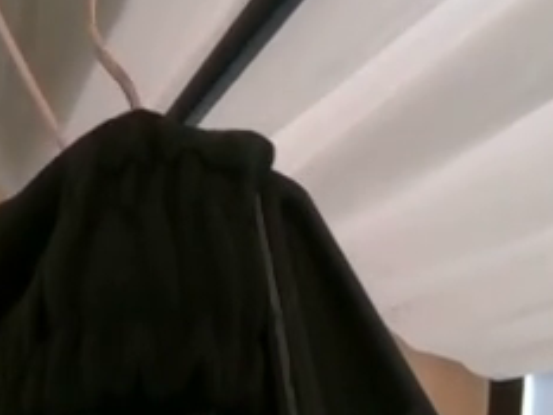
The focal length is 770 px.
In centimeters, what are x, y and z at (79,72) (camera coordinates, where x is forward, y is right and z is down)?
(85.5, -22.2, -15.3)

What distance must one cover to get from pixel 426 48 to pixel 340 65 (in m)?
0.082

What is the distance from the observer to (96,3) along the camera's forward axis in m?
0.740

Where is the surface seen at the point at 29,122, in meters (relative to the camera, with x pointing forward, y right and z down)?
(1.020, -0.335, -0.117)

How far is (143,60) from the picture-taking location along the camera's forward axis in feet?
2.713

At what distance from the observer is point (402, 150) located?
3.034ft

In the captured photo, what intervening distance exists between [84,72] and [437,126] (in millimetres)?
392

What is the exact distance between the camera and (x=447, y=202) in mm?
1007

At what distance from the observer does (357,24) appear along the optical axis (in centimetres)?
74.5

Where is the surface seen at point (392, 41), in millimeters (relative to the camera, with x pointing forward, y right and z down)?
(739, 105, -153)

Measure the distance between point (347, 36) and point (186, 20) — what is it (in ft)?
0.529

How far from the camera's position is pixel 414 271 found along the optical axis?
1.232m

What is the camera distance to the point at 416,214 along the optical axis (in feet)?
3.433

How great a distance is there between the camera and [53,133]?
988 mm

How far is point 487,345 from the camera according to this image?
1.478 metres
